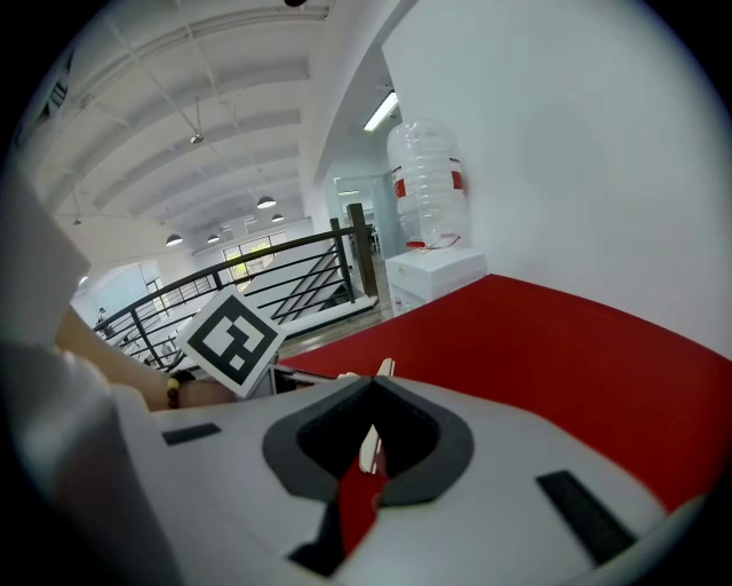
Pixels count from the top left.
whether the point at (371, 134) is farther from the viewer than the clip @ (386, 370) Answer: Yes
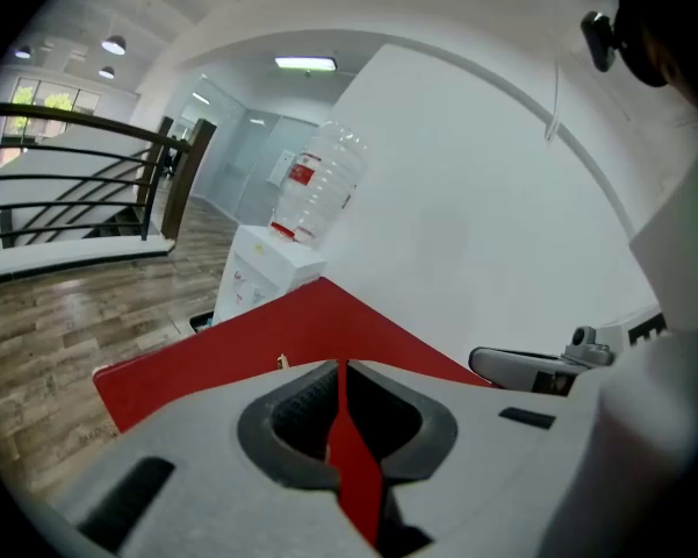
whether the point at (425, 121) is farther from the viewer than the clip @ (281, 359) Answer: Yes
